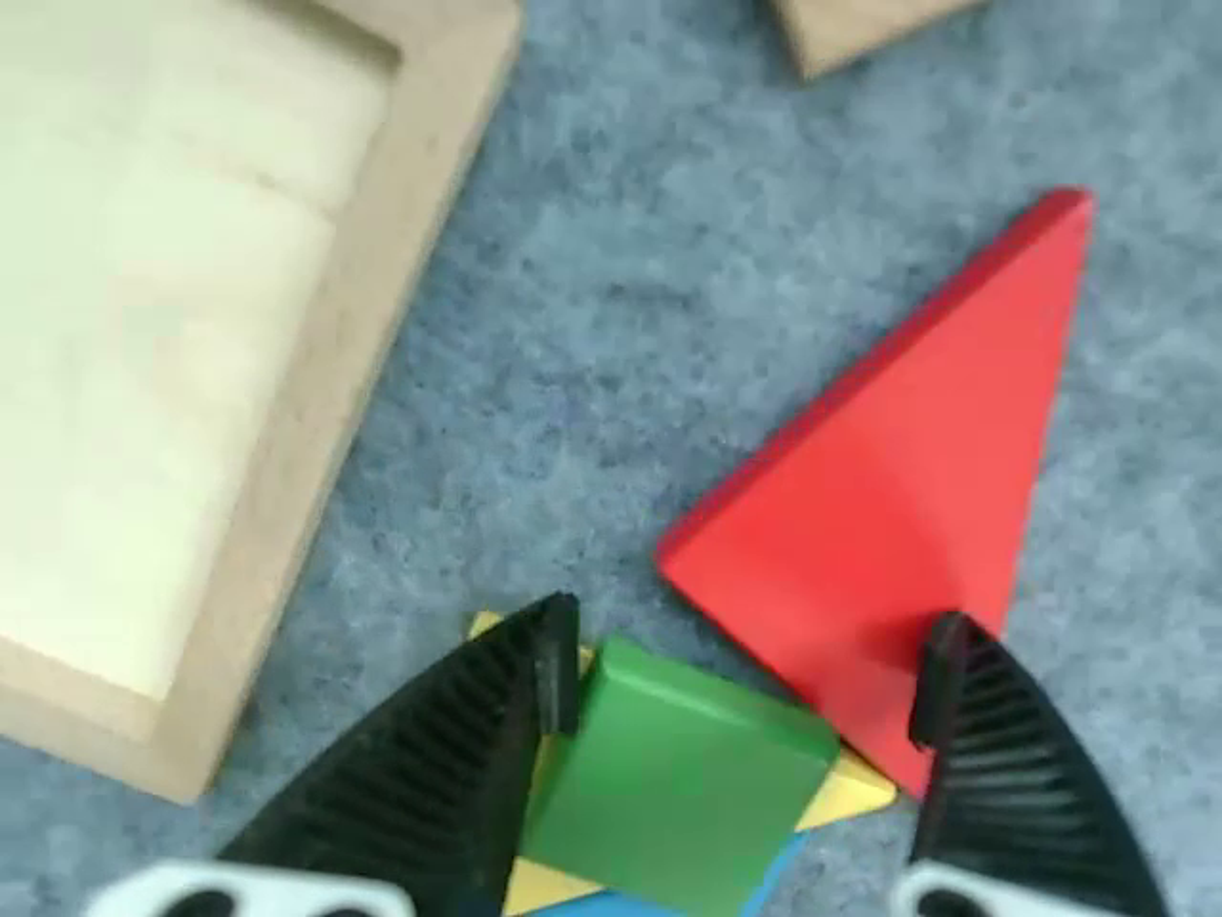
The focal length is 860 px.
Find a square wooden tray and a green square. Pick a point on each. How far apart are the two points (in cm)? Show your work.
Square wooden tray: at (159, 740), depth: about 12.6 cm
Green square: at (684, 778), depth: about 11.8 cm
Gap in the image plane: about 7.6 cm
Depth gap = 12.6 - 11.8 = 0.8 cm
Distance = sqrt(gap in the image plane^2 + depth gap^2) = sqrt(7.6^2 + 0.8^2) = 7.6 cm
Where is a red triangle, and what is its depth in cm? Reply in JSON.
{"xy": [875, 516], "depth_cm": 10.9}
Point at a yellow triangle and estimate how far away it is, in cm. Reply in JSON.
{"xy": [854, 788], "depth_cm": 12.5}
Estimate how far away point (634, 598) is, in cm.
12.4
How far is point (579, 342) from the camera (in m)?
0.11
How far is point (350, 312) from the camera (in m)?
0.10
